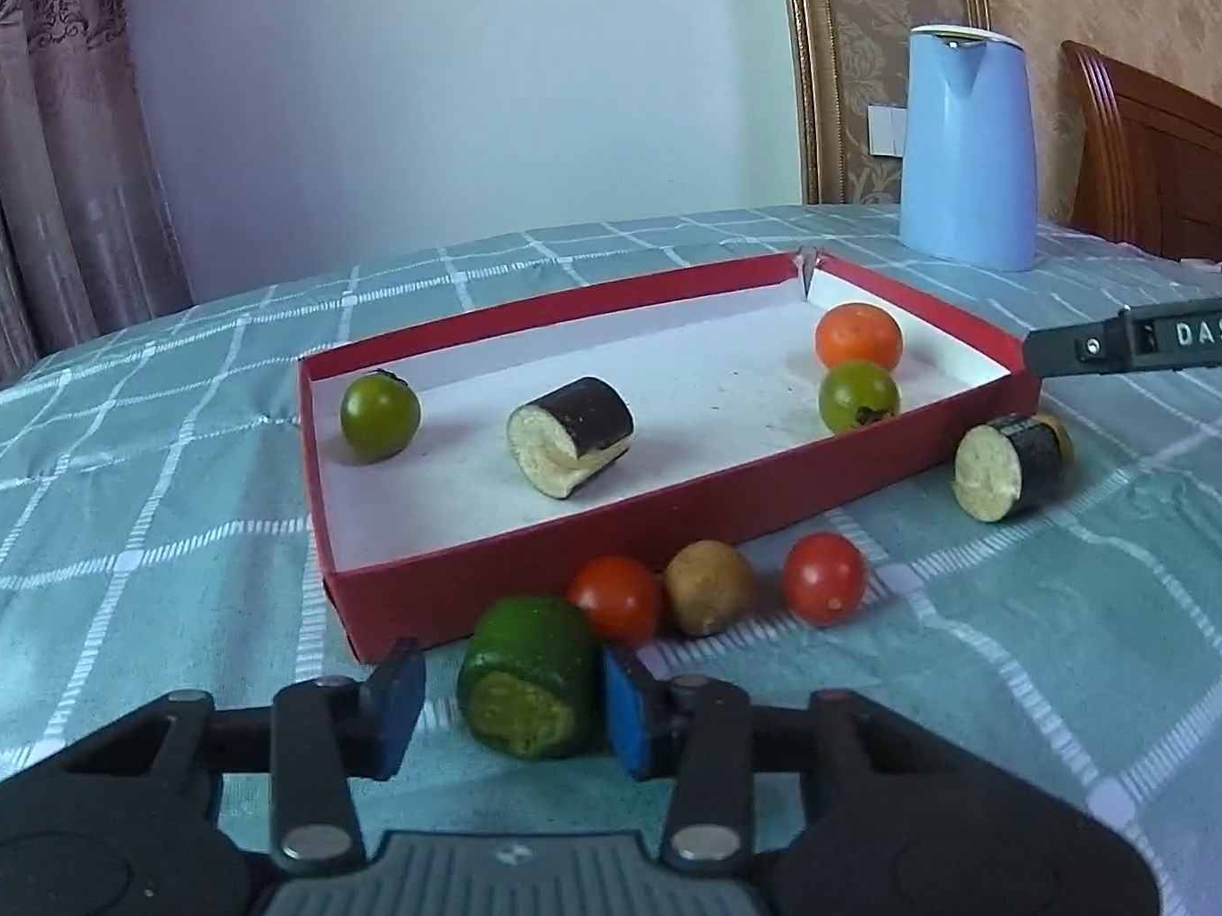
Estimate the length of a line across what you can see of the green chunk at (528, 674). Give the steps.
Actual size ≈ 3.7 cm
Edges: (528, 596), (528, 759)
Apparent size = 759 − 596 = 163 px
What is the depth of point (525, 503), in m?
0.24
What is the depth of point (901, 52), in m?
0.81
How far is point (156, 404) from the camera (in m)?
0.40
